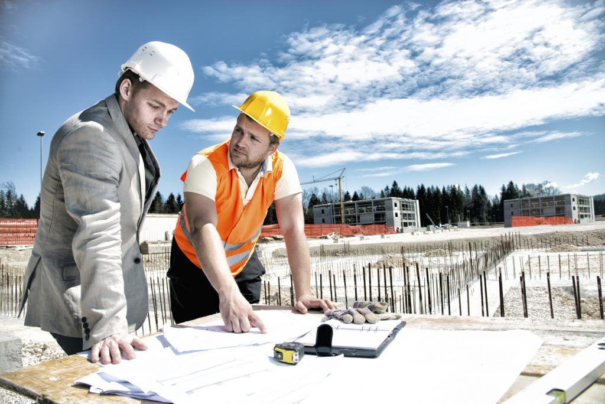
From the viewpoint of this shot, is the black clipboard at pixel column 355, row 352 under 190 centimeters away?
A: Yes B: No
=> A
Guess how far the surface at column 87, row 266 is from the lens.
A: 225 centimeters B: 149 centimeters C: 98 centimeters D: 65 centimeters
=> B
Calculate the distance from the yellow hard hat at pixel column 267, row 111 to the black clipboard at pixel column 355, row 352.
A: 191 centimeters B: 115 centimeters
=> B
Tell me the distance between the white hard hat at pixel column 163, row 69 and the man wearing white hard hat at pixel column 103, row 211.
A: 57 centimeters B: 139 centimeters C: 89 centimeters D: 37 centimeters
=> A
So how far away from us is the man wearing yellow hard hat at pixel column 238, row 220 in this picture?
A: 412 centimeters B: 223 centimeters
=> B
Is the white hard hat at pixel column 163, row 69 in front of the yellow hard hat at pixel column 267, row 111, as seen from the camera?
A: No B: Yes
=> B
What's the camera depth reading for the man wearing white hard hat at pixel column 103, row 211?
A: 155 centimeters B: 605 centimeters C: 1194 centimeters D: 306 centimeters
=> A
